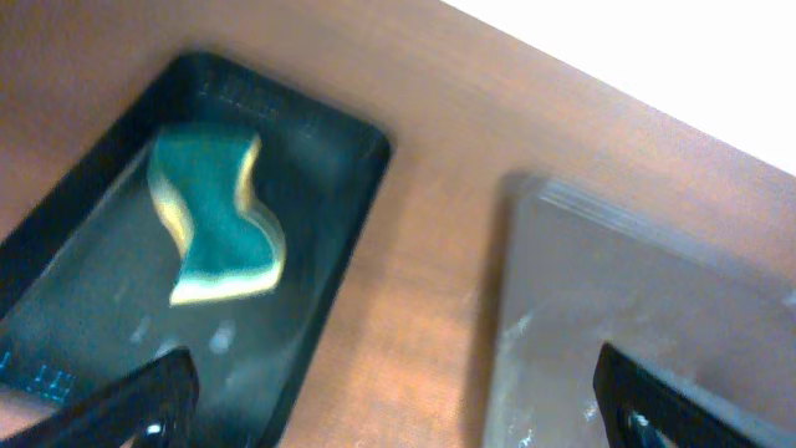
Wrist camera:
Do you know how far the fingertips are from the black tray near (336, 249)? Tell me briefly.

My estimate: 0.237 m.

